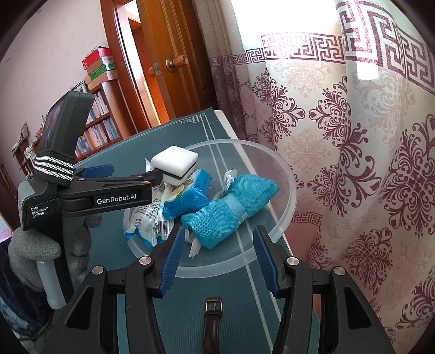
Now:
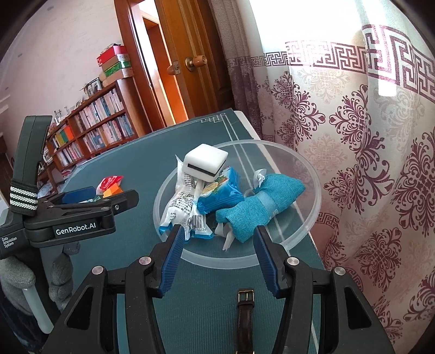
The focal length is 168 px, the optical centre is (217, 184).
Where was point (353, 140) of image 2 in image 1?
[337, 135]
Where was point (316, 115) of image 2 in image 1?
[295, 110]
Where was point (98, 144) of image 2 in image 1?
[84, 148]
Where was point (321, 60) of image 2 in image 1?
[298, 52]
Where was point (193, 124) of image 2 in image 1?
[173, 125]
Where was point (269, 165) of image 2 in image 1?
[244, 165]
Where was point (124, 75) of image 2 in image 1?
[109, 78]
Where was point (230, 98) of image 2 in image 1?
[213, 98]
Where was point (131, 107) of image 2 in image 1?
[116, 110]
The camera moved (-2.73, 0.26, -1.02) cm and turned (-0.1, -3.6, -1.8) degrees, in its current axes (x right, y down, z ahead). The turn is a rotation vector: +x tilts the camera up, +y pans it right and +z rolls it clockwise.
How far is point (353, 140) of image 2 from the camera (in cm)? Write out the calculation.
Match in image 1: (337, 135)
Lens distortion: too large to triangulate
Estimated depth ≈ 23.1 cm
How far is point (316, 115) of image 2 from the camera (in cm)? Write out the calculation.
Match in image 1: (295, 110)
Lens distortion: too large to triangulate
Estimated depth ≈ 24.5 cm
